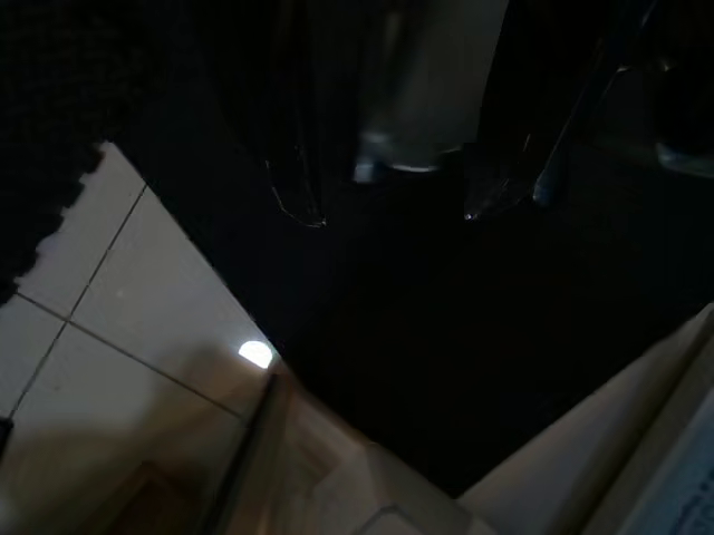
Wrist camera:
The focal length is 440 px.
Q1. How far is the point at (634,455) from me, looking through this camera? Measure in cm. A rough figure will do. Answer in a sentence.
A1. The distance between the camera and the point at (634,455) comes out to 67 cm.

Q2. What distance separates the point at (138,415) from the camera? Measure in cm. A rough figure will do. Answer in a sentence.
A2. The distance between the camera and the point at (138,415) comes out to 65 cm.

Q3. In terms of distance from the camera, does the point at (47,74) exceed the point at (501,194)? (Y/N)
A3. Y

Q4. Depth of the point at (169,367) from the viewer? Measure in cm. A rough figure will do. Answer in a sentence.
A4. The camera is separated from the point at (169,367) by 65 cm.

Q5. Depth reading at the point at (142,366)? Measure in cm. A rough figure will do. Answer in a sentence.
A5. Seen from the camera, the point at (142,366) lies at a depth of 64 cm.

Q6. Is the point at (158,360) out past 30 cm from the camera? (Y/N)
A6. Y

